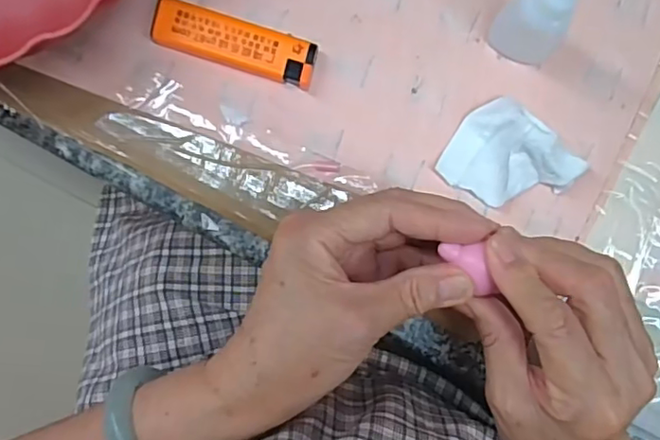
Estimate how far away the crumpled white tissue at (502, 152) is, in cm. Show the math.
Endpoints: (469, 112), (568, 187)
True size ~ 6.6 cm
Size in pixels = sqrt((568 - 469)**2 + (187 - 112)**2) = 124 px
Focal length ~ 580 px
Distance = focal length * true size / size in pixels = 580 * 6.6 / 124 = 30.9 cm
